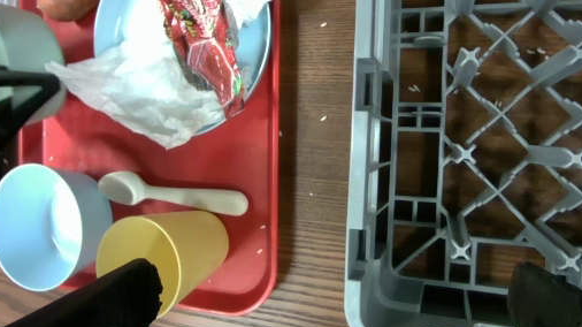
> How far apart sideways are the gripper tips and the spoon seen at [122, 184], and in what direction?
It's 20.5 cm to the left.
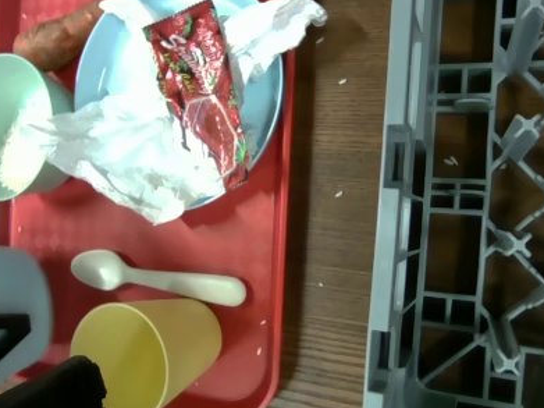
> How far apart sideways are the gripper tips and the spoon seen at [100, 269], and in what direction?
It's 17.7 cm to the left.
